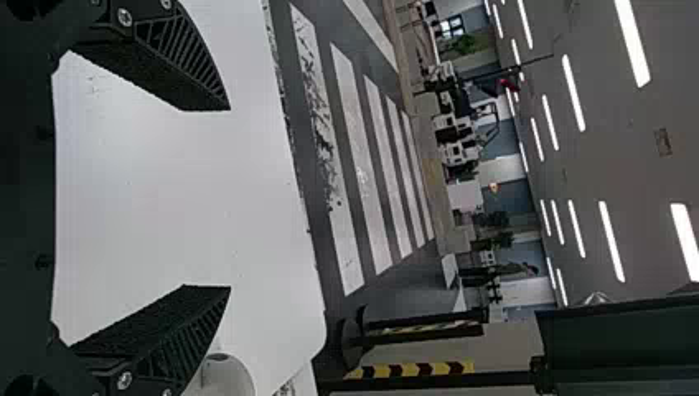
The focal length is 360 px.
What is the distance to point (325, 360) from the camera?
2.126 meters

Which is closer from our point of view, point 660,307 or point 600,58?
point 660,307

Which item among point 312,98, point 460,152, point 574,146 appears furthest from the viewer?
point 460,152

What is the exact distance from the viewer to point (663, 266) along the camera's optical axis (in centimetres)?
393.2

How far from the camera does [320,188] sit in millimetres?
2549

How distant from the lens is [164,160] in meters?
0.437

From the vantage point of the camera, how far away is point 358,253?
295.2 cm

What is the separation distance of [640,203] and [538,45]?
471.0 cm

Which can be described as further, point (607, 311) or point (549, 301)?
point (549, 301)

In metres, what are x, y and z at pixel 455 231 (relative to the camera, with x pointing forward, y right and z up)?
(6.807, 1.913, -0.672)

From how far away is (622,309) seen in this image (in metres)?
1.320

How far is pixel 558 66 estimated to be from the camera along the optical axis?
20.764ft

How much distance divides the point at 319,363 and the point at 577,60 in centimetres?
558.6

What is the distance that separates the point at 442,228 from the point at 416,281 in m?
2.539

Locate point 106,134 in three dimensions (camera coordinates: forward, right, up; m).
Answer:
(0.376, -0.263, 0.066)

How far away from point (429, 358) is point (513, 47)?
33.780ft

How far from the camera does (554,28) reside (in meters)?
5.999

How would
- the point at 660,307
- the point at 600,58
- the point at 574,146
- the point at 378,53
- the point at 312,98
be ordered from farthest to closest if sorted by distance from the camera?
the point at 574,146
the point at 378,53
the point at 600,58
the point at 312,98
the point at 660,307

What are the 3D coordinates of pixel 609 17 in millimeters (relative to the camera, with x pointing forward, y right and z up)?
(3918, 2804, 1979)

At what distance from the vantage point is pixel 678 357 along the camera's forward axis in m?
1.203

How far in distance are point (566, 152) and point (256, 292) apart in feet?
26.549

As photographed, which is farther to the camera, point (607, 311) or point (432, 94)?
point (432, 94)
